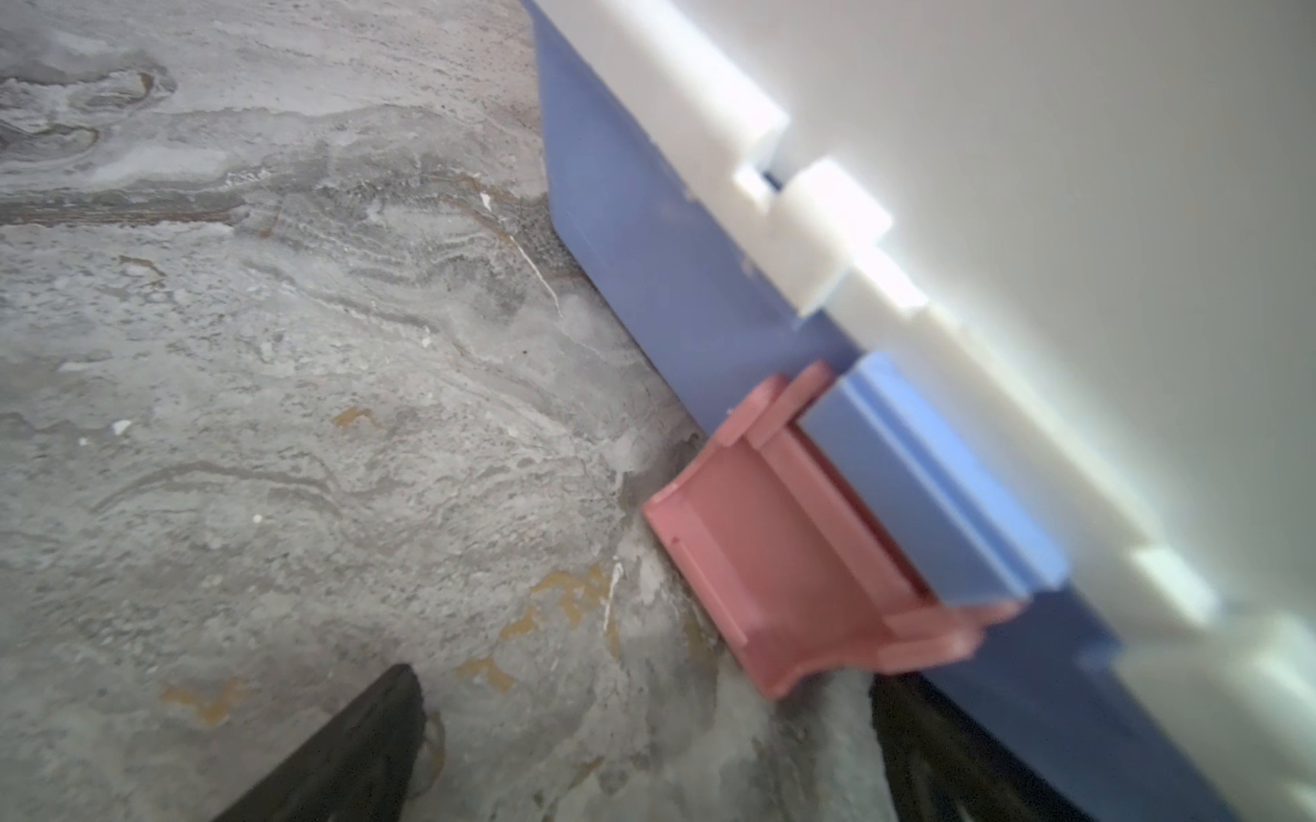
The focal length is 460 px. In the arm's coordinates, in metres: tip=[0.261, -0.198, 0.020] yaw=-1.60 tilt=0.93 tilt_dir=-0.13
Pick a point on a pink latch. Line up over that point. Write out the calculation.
Pink latch: at (815, 597)
Spot straight below the gripper: (633, 687)
Error right in the picture ≈ 0.032 m
Error up in the picture ≈ 0.015 m
Picture right, in the arm's axes = (cos(yaw), sin(yaw)) = (cos(-1.60), sin(-1.60)) = (-0.029, -1.000)
Picture up, in the arm's axes = (-sin(yaw), cos(yaw)) = (1.000, -0.029)
Move = error right · picture right + error up · picture up = 0.032 · (-0.029, -1.000) + 0.015 · (1.000, -0.029) = (0.014, -0.032) m
New position = tip + move = (0.261, -0.198) + (0.014, -0.032) = (0.275, -0.230) m
Length of the move = √(0.014² + (-0.032)²) = 0.035 m
Lined up before the move (within 0.02 m)? 0.035 ≥ 0.02, so no
